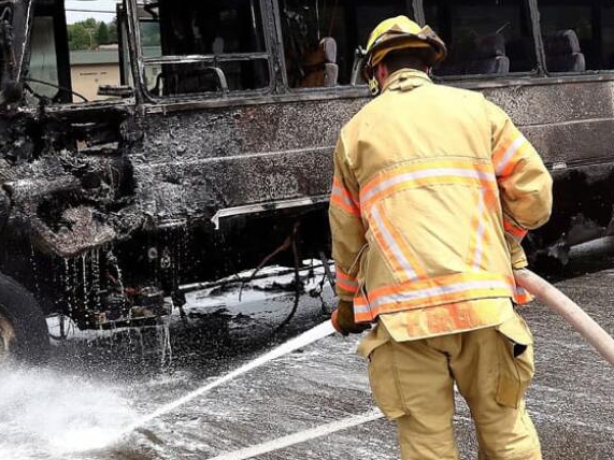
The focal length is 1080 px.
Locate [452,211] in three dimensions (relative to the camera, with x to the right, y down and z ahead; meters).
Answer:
(0.49, -0.06, 3.61)

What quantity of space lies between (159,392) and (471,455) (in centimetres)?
224

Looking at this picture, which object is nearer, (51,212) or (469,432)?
(469,432)

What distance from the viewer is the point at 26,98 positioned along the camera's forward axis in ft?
22.1

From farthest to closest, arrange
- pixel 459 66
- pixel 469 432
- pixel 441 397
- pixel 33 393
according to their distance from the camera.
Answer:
1. pixel 459 66
2. pixel 33 393
3. pixel 469 432
4. pixel 441 397

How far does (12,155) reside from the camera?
6686 mm

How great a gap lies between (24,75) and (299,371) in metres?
2.52

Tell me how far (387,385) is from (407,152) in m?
0.79

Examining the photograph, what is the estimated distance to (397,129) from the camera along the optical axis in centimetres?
368

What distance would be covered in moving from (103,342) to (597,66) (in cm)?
489

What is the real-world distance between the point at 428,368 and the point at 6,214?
11.7 ft

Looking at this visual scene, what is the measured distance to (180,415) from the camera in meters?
5.96

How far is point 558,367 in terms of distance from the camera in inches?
254

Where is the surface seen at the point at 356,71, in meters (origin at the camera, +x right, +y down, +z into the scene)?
(0.36, -1.16, 7.87)

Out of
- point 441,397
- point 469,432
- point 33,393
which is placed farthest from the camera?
point 33,393

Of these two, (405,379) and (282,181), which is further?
(282,181)

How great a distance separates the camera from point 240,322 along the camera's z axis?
8.54 metres

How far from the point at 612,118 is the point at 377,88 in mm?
6060

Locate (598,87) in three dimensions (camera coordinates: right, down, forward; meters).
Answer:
(2.58, -1.26, 9.47)

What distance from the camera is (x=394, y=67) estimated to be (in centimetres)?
391

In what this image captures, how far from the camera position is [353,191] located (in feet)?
12.6

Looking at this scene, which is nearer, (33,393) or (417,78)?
(417,78)

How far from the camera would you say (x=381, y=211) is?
3689 mm
